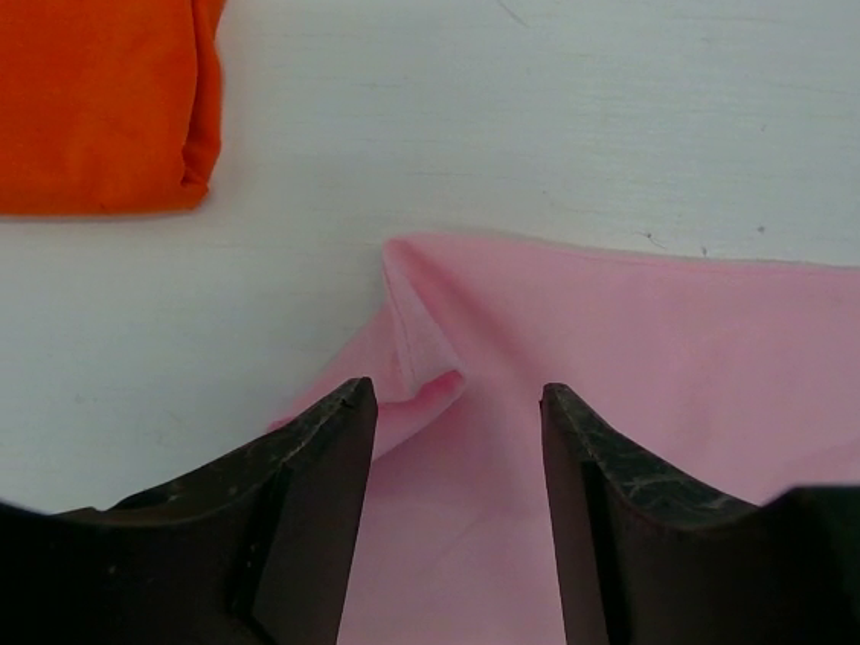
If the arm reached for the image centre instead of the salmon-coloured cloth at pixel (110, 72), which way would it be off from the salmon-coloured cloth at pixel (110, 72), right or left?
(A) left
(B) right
B
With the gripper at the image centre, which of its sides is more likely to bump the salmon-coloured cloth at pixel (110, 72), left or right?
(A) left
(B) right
A
